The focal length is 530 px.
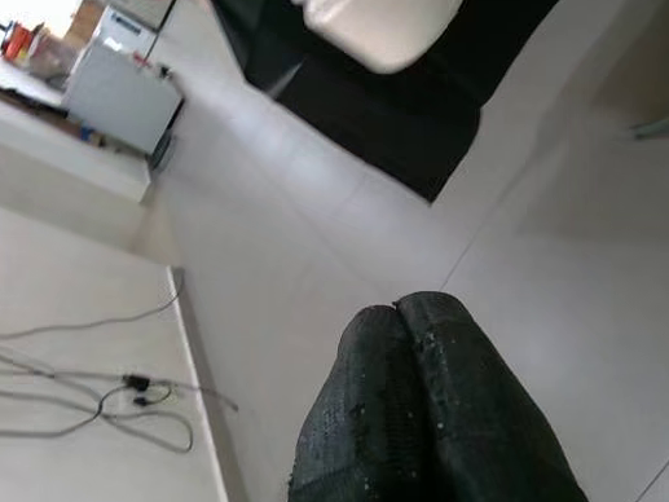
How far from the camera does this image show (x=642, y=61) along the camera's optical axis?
882 millimetres

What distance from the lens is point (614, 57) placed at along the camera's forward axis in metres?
0.934

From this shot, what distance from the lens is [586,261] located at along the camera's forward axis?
2.783 feet

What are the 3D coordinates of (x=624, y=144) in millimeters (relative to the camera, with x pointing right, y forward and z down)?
(490, 862, -180)

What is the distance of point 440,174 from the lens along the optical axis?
0.838 meters

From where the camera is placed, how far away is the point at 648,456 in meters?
0.690

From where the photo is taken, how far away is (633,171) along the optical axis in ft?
2.746

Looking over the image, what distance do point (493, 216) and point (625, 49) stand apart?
37.8 cm

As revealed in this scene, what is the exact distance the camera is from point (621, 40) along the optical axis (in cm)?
93.2

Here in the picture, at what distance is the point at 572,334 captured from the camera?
0.827 metres

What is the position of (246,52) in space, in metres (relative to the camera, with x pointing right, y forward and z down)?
(-0.111, 0.685, -0.253)

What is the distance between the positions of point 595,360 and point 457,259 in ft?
1.191

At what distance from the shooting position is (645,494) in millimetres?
677

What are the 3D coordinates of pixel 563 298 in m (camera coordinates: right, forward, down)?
(0.383, 0.857, 0.079)
